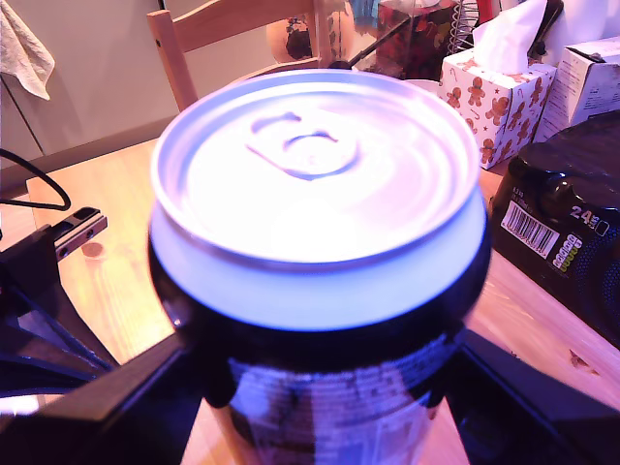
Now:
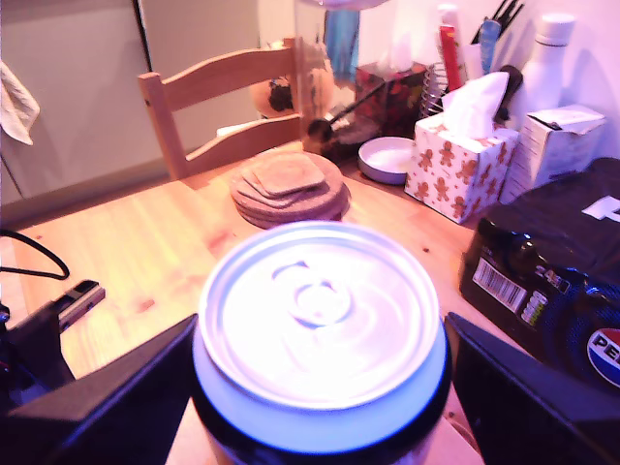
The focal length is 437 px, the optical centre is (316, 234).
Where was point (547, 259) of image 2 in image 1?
[585, 198]
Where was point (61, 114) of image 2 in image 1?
[77, 68]
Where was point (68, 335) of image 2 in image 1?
[80, 276]
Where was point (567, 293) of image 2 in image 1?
[605, 235]
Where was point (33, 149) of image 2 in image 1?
[51, 106]
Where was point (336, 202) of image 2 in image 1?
hidden
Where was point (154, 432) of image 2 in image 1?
on the gripper
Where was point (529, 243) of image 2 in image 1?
[565, 183]
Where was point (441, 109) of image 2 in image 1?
[471, 46]
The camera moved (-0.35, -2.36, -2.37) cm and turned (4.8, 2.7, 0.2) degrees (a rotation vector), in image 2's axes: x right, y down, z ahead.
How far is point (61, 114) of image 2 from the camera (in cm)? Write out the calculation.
In image 1: (77, 68)
Lens distortion: small
Corrected for the turn = (77, 68) rotated by (-4.8, -2.7, -0.2) degrees = (56, 106)
Disparity in y = 106 − 114 = -8 px, too small to triangulate
Depth by eye ≈ 165.1 cm
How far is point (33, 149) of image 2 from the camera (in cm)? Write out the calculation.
In image 1: (51, 106)
Lens distortion: small
Corrected for the turn = (51, 106) rotated by (-4.8, -2.7, -0.2) degrees = (28, 143)
Disparity in y = 143 − 149 = -6 px, too small to triangulate
Depth by eye ≈ 166.4 cm
